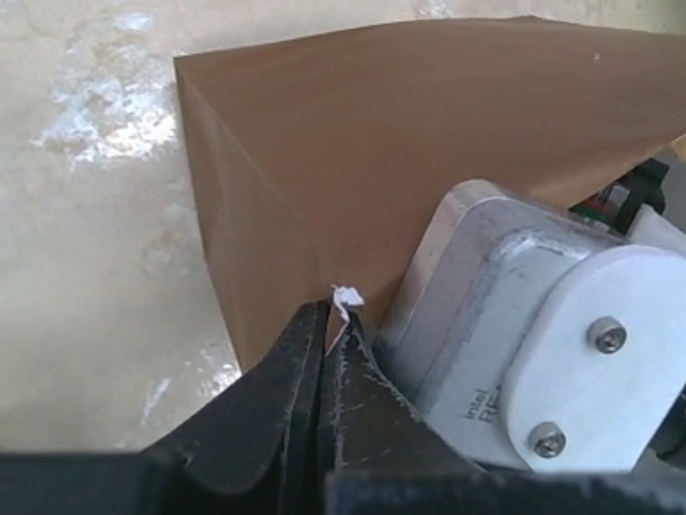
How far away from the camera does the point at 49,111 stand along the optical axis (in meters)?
0.367

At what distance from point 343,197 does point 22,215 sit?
10.40 inches

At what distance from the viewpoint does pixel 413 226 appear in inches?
5.72

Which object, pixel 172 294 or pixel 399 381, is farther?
pixel 172 294

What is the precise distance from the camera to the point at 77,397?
380mm

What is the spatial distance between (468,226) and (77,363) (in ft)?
1.031

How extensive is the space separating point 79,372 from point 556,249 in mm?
330

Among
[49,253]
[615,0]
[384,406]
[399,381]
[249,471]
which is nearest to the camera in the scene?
[249,471]

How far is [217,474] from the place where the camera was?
69mm

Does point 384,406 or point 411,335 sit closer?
point 384,406

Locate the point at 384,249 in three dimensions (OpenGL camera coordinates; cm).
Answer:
(0.8, 0.2, -13.9)

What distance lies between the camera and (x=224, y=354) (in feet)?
1.308

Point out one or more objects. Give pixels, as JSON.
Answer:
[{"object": "bag", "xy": [374, 138]}]

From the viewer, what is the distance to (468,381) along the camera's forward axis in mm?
108

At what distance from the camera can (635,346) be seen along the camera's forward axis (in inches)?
4.24

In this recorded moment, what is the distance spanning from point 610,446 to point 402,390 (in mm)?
34

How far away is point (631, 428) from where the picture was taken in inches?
4.40

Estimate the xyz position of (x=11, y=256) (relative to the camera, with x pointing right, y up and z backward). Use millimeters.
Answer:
(-172, 1, -367)
